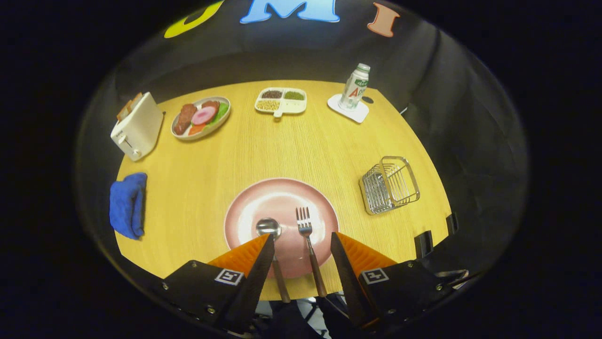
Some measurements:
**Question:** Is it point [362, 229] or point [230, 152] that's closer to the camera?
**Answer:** Point [362, 229].

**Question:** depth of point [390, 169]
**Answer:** 12.7 inches.

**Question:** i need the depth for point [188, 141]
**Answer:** 12.8 inches.

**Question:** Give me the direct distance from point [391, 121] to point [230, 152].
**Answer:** 22.2 inches.

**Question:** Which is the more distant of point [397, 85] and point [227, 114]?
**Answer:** Point [397, 85].

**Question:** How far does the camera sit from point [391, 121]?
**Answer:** 19.4 inches.

